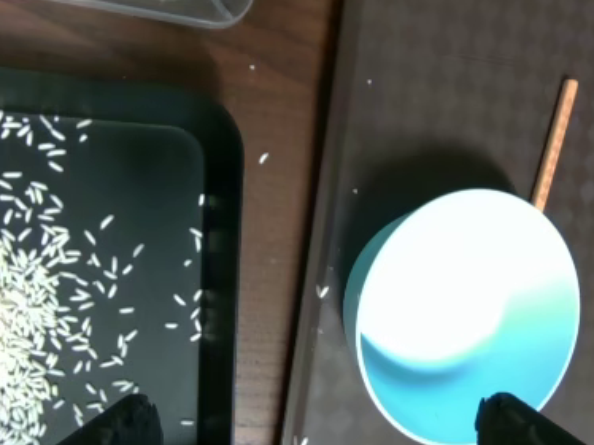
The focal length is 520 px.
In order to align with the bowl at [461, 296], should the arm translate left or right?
Right, that's it.
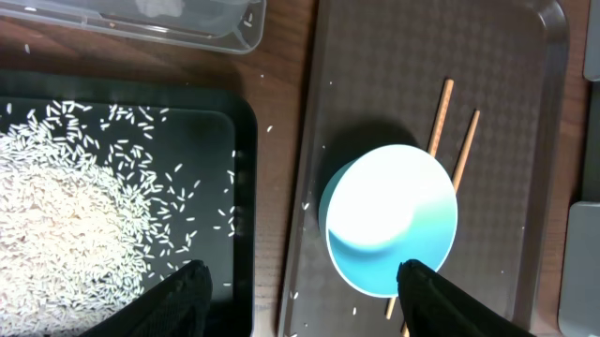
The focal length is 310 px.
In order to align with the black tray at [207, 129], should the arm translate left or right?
Left, that's it.
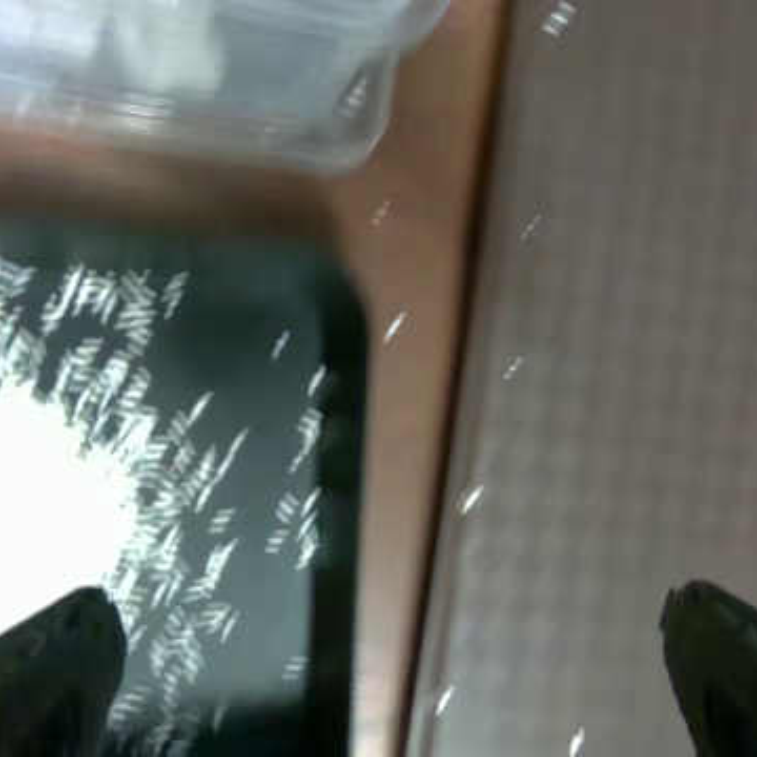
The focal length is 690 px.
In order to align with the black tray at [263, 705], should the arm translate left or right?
Left, that's it.
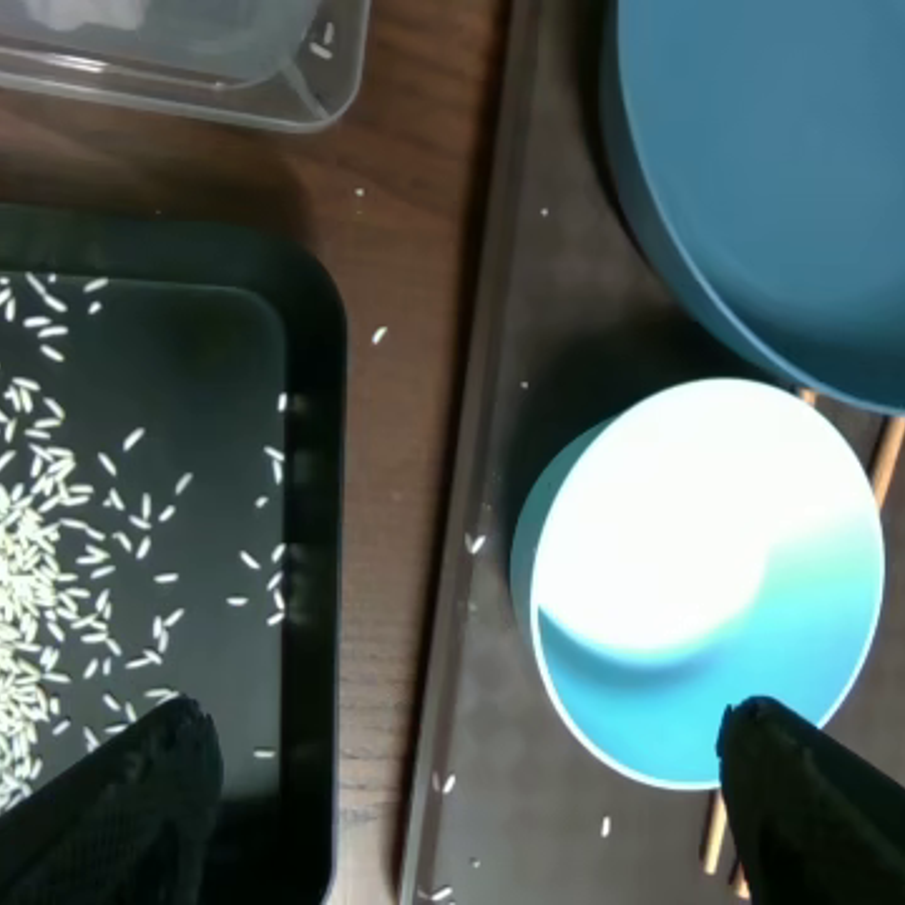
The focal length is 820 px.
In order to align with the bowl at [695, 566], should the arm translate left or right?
Right, that's it.
